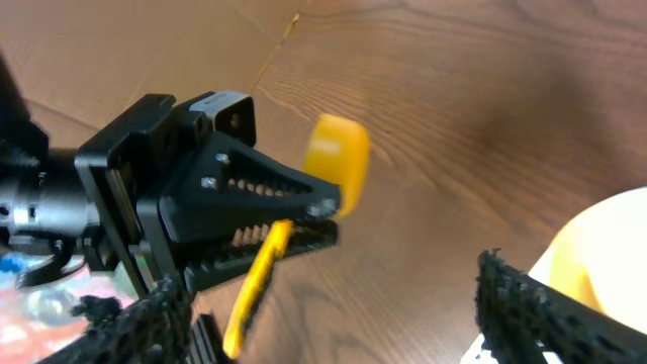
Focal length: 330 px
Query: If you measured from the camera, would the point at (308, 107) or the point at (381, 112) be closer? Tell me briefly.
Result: I'd say the point at (381, 112).
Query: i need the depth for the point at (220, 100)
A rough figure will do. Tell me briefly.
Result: Depth: 21 centimetres.
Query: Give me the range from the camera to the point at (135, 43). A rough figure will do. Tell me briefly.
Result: Its depth is about 67 centimetres.
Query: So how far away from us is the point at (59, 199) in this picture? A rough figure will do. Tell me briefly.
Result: About 15 centimetres.
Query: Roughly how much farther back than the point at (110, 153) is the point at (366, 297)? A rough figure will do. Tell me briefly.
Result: 26 centimetres, approximately.
